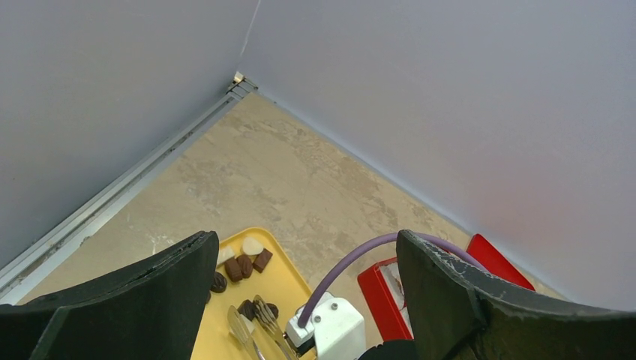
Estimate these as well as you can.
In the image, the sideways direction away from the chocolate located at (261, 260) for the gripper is right.
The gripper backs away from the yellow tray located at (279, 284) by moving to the right.
